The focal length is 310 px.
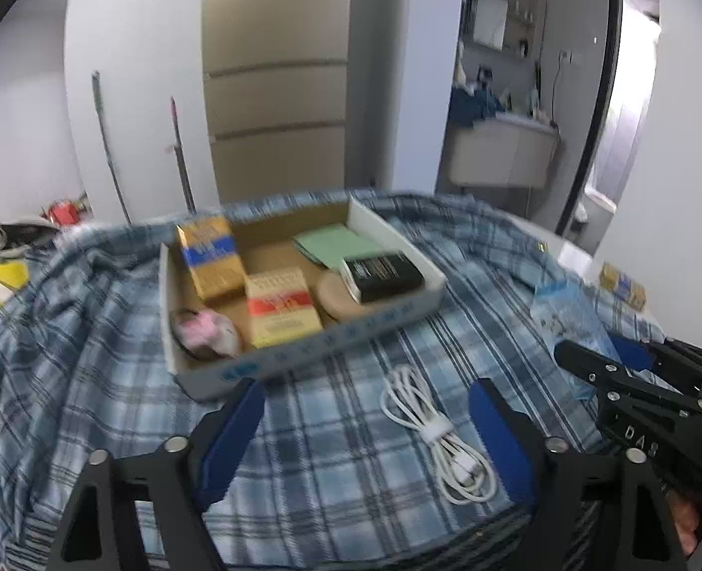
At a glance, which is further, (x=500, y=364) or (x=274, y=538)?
(x=500, y=364)

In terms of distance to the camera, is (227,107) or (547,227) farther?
(547,227)

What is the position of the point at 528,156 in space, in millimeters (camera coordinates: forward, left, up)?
(1419, -996, 745)

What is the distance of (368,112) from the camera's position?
56.93 inches

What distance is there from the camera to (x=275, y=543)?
13.1 centimetres

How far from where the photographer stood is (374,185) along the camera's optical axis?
1583mm

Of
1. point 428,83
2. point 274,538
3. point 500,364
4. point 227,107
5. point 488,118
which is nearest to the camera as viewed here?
point 274,538

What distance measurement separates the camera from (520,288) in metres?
0.31

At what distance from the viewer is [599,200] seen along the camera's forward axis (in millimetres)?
1728

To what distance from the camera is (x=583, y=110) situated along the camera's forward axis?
1.23 meters

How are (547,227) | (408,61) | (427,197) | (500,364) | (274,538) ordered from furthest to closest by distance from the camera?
(547,227) > (408,61) > (427,197) > (500,364) > (274,538)

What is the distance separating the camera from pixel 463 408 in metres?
0.21

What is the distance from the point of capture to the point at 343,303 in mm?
271

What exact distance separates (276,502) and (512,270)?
0.33m

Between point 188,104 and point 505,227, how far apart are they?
1.56 metres

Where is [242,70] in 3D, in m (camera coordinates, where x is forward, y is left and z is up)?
(0.824, 0.386, 0.747)

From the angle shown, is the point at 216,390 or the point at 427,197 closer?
the point at 216,390

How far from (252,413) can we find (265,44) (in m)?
1.14

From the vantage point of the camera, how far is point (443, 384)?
22.8cm

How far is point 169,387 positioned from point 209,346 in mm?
55

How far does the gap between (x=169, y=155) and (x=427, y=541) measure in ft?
5.84

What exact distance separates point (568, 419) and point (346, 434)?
0.19 metres

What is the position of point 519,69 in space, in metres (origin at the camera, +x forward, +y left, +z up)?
(1.408, -1.076, 1.443)
